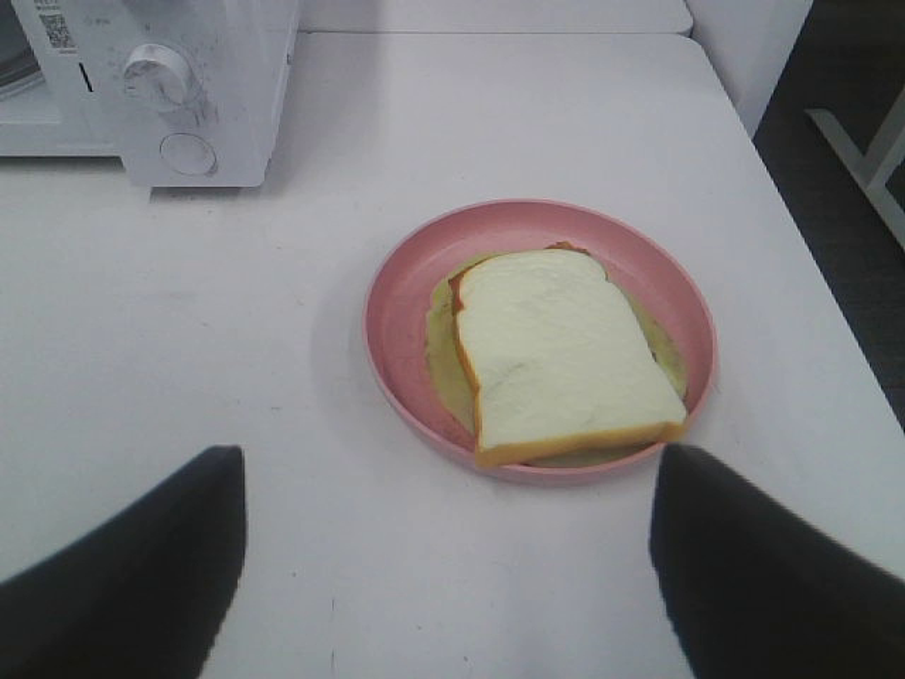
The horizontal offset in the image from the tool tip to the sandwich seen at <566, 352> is 6.6 cm right.
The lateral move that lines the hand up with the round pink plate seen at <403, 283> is 2.5 cm left.
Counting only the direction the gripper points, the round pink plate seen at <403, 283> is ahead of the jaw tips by 33.6 cm.
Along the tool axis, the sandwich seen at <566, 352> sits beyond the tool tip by 24.4 cm.
